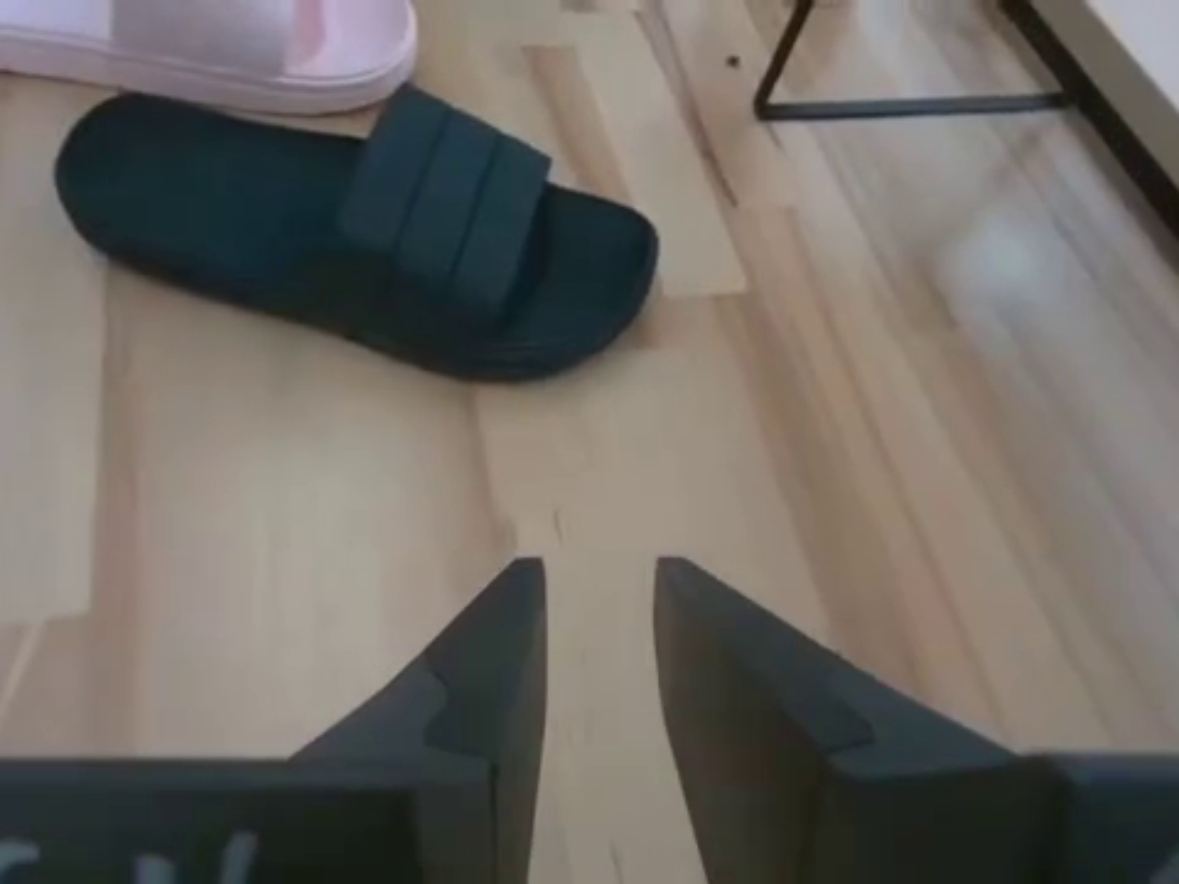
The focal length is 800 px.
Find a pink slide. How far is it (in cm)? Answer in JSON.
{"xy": [276, 57], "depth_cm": 35.6}
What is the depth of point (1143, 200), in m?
0.427
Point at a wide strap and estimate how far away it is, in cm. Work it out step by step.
Pixel: (438, 207)
Edges: (356, 174), (524, 248)
Apparent size = sqrt((524 - 356)^2 + (248 - 174)^2) = 184 px
Physical size ≈ 6.5 cm
Depth = focal length * physical size / apparent size = 800 * 6.5 / 184 = 28.3 cm
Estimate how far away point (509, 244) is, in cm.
29.3
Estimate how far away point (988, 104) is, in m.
0.451
